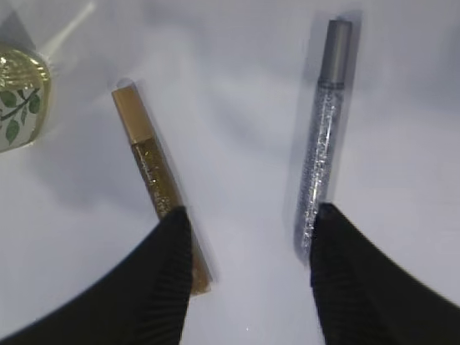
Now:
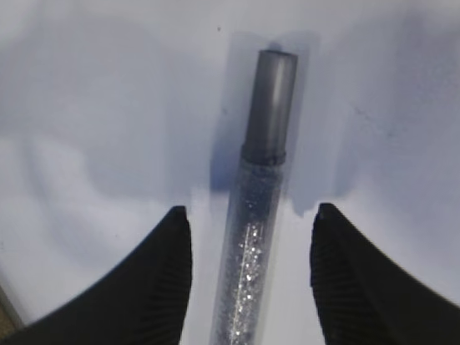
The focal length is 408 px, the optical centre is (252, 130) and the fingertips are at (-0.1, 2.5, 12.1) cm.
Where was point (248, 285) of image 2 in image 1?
[323, 137]
